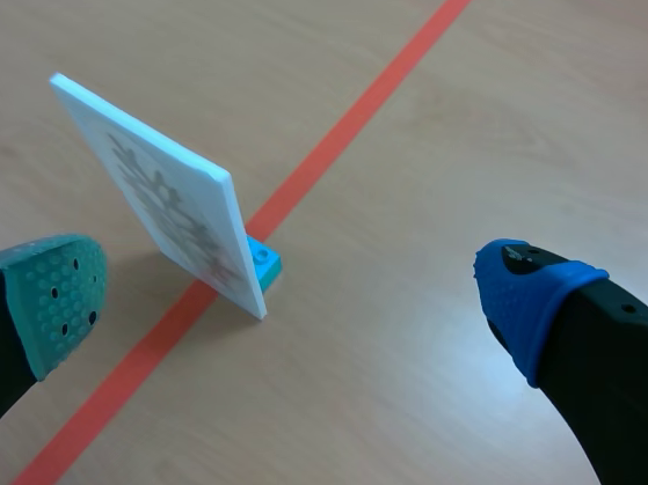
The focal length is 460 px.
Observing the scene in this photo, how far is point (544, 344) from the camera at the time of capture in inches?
3.49

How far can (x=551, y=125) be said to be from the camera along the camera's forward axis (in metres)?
0.36

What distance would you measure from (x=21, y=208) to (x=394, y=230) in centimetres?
28.0

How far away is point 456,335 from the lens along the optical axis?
285 millimetres

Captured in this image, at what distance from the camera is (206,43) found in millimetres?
418

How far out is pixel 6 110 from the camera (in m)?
0.39

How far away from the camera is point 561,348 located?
0.277 ft

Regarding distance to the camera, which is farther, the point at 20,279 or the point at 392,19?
the point at 392,19

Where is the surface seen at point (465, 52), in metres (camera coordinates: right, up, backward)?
(0.126, 0.169, -0.399)

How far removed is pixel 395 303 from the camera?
11.67 inches

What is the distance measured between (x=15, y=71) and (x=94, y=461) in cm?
35.5

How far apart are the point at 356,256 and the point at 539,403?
145 mm

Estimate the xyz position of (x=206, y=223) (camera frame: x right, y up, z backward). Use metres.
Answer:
(-0.053, 0.008, -0.209)

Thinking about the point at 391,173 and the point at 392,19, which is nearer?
the point at 391,173

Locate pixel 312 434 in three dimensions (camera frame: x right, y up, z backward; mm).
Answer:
(-7, -112, -263)

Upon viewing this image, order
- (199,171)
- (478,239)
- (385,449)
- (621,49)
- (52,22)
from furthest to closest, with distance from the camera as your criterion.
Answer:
1. (52,22)
2. (621,49)
3. (478,239)
4. (385,449)
5. (199,171)

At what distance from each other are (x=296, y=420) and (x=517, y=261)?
8.20 inches

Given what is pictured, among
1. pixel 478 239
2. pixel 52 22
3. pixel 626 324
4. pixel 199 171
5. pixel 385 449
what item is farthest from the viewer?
pixel 52 22

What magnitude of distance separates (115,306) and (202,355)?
0.234 feet

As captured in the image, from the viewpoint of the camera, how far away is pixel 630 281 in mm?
295

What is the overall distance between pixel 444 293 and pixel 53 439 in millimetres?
254

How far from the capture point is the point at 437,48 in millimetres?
403

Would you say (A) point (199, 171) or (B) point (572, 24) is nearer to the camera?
(A) point (199, 171)
